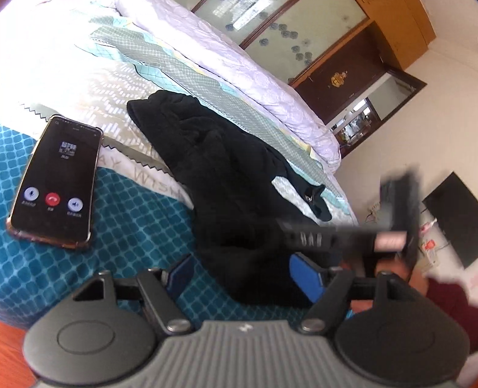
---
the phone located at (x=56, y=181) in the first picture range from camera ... 6.2 in
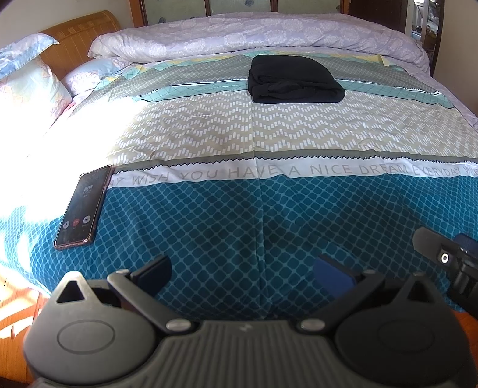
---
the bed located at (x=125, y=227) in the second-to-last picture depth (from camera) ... 7.7 in
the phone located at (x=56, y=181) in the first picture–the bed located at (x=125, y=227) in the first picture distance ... 3.2 in
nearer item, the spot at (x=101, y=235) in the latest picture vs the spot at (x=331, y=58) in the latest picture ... the spot at (x=101, y=235) in the latest picture
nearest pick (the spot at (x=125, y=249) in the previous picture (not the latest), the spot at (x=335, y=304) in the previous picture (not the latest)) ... the spot at (x=335, y=304) in the previous picture (not the latest)
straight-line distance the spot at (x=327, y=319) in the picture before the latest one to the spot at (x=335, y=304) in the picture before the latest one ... 0.4 in
